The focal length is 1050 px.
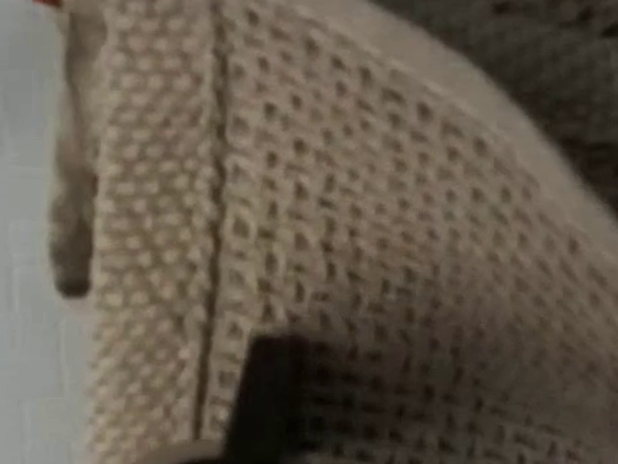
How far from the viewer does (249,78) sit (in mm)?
142

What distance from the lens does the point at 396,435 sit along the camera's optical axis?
0.150 m

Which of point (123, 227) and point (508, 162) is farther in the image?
point (123, 227)

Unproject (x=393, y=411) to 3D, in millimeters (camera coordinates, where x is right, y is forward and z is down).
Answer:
(12, 149, 26)

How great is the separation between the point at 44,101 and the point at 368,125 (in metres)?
0.058

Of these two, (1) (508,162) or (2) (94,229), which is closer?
(1) (508,162)

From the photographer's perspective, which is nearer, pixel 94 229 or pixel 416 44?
pixel 416 44

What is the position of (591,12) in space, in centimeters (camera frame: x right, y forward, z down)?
(4.2, 15.4, -3.2)

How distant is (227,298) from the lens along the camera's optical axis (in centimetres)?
15.3

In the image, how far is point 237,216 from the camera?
5.86 inches

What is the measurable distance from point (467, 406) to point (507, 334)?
0.013 metres

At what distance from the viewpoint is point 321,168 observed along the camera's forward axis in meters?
0.143

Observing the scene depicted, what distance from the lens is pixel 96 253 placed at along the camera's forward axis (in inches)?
6.12

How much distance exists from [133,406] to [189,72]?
5.2cm

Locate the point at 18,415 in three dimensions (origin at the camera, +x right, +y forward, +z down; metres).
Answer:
(-0.051, 0.188, 0.032)

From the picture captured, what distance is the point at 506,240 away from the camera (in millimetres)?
134

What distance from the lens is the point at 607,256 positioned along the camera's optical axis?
125mm

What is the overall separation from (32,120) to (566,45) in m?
0.084

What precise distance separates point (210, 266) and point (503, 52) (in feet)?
0.172

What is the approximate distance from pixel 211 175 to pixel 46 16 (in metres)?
0.040

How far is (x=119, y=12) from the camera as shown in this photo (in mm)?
143
